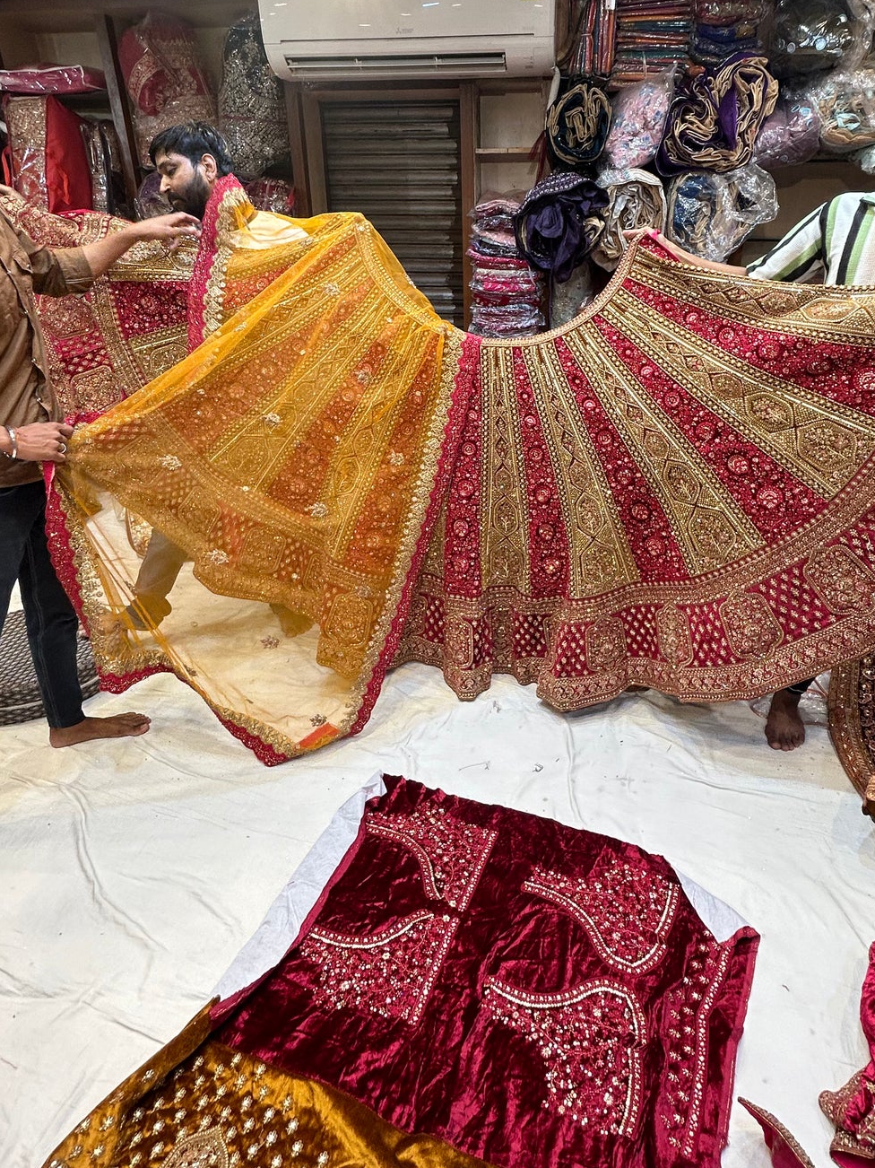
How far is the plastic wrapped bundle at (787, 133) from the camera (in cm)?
280.1
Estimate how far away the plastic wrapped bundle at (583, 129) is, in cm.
287.5
